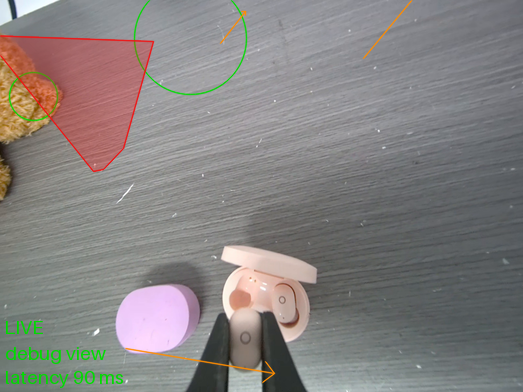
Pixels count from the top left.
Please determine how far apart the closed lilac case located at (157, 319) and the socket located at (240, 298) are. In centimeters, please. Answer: 5.9
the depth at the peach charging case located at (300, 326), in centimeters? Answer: 14.0
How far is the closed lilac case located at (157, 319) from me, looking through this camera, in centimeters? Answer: 14.8
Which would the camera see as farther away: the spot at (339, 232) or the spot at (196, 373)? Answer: spot at (339, 232)
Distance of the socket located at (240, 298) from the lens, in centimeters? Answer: 15.0
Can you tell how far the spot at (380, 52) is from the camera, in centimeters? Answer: 20.6
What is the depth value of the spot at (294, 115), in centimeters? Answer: 20.3
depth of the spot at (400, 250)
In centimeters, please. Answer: 16.0
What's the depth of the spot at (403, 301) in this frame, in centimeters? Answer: 15.1
